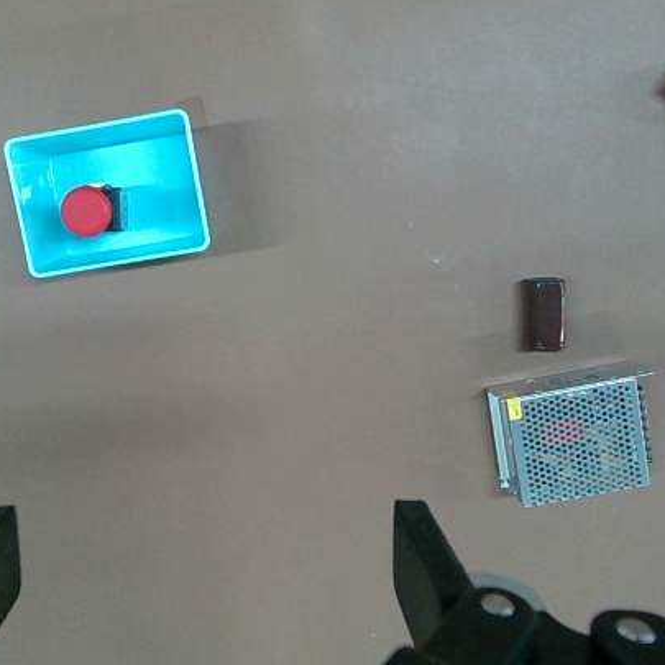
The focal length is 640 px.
- Can the hand, opened 20 millimetres, get around the red button at pixel column 86, row 206? True or false?
- false
